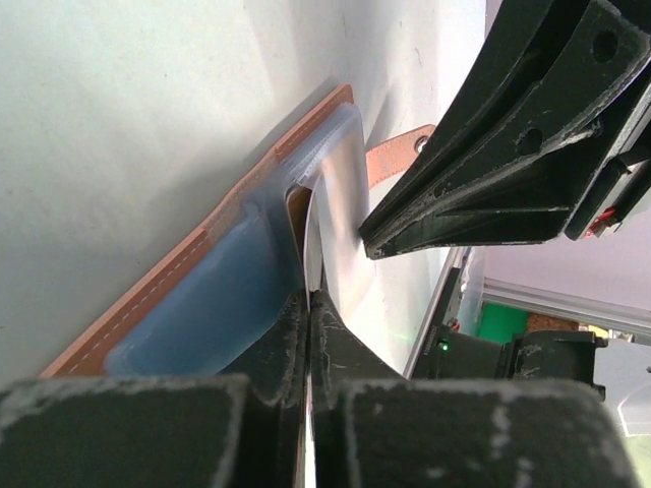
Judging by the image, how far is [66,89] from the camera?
83 millimetres

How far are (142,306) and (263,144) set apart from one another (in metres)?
0.066

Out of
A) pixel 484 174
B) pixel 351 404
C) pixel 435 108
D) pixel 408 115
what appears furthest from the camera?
pixel 435 108

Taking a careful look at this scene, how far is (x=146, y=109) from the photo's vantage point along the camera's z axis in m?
0.100

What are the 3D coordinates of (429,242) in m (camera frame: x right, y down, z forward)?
(0.045, -0.001, 0.192)

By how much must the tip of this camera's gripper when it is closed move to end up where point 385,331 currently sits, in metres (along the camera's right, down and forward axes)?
(0.047, 0.043, 0.157)

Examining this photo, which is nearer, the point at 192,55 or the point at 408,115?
the point at 192,55

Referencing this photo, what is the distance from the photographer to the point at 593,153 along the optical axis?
146 mm

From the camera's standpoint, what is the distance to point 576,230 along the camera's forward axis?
0.578 ft

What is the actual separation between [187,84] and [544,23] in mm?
107

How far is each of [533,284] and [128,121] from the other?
30.67 inches

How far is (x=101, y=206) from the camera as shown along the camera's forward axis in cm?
9.4

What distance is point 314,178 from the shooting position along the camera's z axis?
0.501 ft

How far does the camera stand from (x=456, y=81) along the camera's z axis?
14.46 inches

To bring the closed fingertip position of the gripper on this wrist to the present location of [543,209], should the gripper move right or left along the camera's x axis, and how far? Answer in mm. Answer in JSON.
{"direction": "right", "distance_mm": 89}

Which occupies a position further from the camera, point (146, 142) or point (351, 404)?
point (146, 142)

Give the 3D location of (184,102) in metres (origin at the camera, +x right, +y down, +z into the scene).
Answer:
(-0.036, -0.036, 0.110)

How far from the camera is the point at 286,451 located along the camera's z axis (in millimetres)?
53

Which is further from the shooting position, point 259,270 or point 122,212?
point 259,270

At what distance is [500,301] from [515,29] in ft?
2.302

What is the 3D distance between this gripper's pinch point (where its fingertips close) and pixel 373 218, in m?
0.052

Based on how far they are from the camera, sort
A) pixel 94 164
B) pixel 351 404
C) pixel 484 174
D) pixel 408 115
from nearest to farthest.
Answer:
pixel 351 404, pixel 94 164, pixel 484 174, pixel 408 115

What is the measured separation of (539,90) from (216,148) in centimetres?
9.9

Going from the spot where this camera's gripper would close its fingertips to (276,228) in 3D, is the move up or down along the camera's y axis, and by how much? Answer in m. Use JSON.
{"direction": "up", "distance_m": 0.023}

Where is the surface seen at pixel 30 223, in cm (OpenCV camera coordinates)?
(-5.6, -0.4, 8.1)

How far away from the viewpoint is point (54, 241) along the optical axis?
3.37 inches

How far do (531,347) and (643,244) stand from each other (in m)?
0.354
